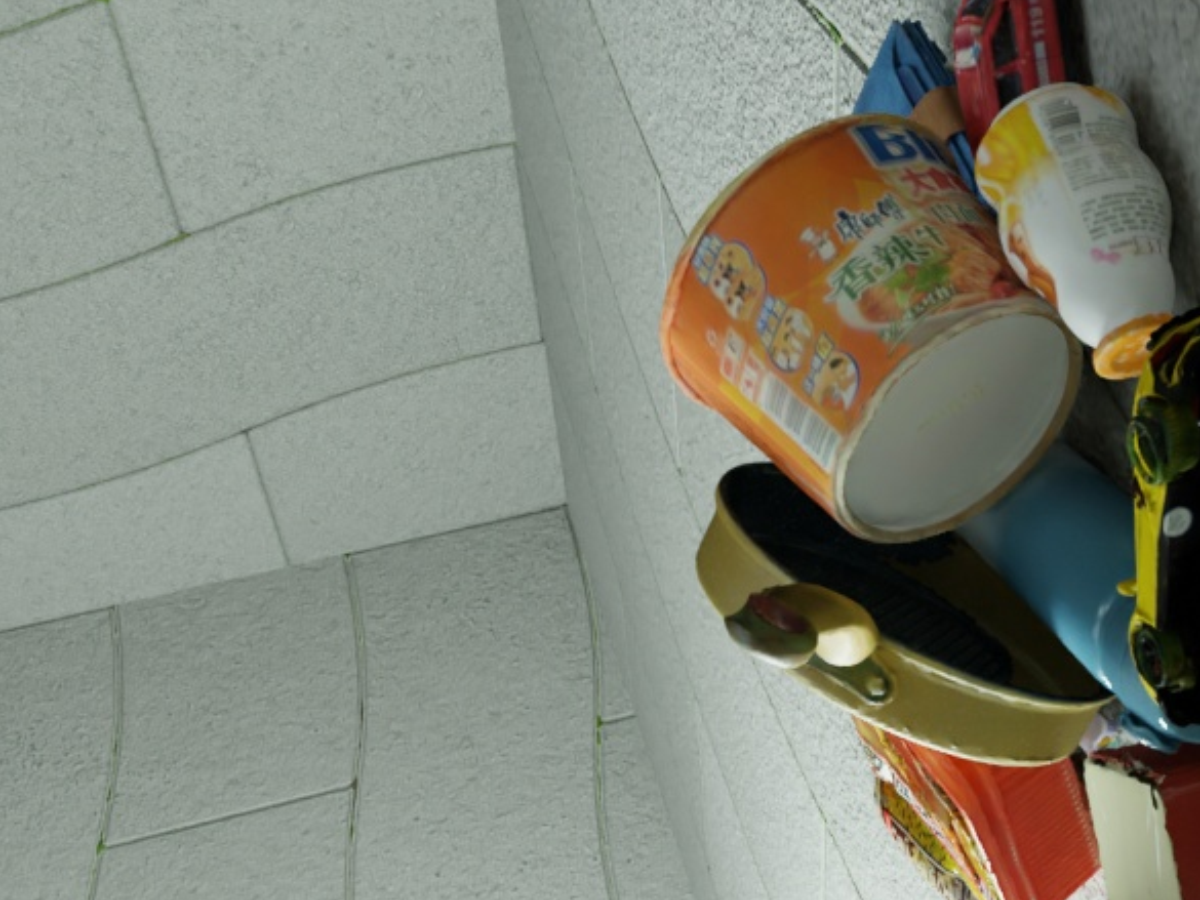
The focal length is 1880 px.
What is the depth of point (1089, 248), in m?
0.658
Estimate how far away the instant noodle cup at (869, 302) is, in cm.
76.0
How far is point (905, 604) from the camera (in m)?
0.712
